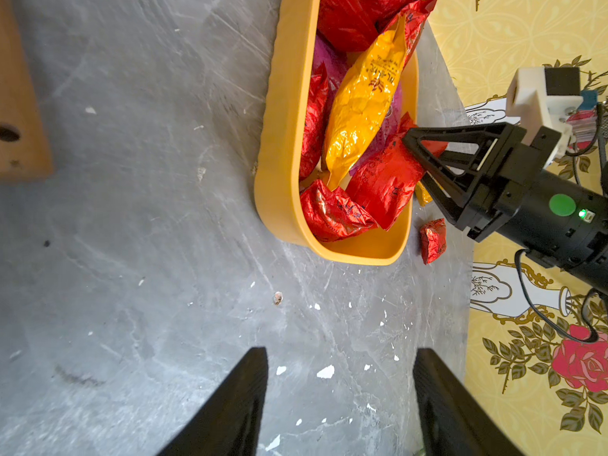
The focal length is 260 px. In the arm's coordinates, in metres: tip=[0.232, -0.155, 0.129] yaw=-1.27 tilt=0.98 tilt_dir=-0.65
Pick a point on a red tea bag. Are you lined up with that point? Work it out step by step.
Red tea bag: pixel (433, 239)
Spot straight below the gripper: (193, 300)
Error right in the picture: about 0.358 m
Error up in the picture: about 0.022 m
Picture right, in the arm's axes = (cos(yaw), sin(yaw)) = (cos(-1.27), sin(-1.27)) = (0.296, -0.955)
Picture up, in the arm's axes = (-sin(yaw), cos(yaw)) = (0.955, 0.296)
Move = error right * picture right + error up * picture up = 0.358 * (0.296, -0.955) + 0.022 * (0.955, 0.296) = (0.127, -0.335) m
Goal = tip + move = (0.232, -0.155) + (0.127, -0.335) = (0.359, -0.490) m
Length of the move = sqrt(0.127^2 + (-0.335)^2) = 0.358 m
Lined up (within 0.02 m)? 0.358 >= 0.02, so no
